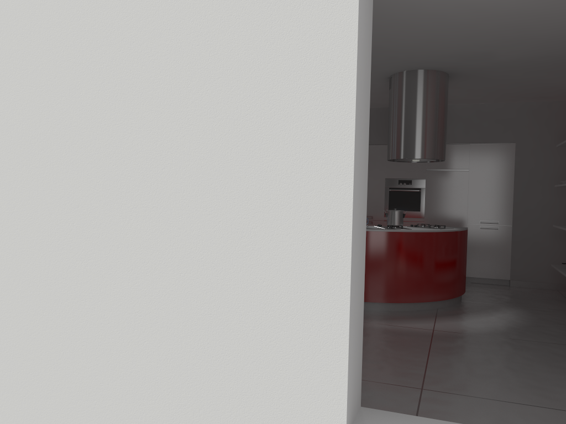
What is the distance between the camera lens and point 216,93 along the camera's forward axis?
2.03 m

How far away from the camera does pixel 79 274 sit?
2.30 metres

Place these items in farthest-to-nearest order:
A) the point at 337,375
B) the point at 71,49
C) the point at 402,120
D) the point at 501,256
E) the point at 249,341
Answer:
the point at 501,256 → the point at 402,120 → the point at 71,49 → the point at 249,341 → the point at 337,375

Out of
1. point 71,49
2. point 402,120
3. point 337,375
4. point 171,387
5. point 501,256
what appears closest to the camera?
point 337,375

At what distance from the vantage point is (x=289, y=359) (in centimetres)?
195

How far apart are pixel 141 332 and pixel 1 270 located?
2.83 ft

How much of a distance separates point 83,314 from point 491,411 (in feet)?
7.59

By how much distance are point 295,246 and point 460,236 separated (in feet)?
13.7

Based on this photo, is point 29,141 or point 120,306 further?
point 29,141

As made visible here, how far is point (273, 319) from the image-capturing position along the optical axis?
197 cm

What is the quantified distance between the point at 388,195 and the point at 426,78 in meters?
2.56

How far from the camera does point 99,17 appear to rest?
222 cm

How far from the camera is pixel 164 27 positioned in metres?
2.11

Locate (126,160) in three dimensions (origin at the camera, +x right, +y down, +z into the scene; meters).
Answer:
(-0.70, -0.23, 2.19)

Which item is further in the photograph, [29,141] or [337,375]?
[29,141]

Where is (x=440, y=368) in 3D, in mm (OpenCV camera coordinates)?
(1135, 1131, 3539)

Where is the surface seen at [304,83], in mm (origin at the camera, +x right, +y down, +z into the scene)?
(85, -501, 1902)

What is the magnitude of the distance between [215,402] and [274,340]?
40 centimetres

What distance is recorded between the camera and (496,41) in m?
4.24

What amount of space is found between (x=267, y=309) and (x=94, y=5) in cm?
157

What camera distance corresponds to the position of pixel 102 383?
7.44 ft

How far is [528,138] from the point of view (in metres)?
6.84

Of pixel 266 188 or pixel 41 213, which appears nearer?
pixel 266 188
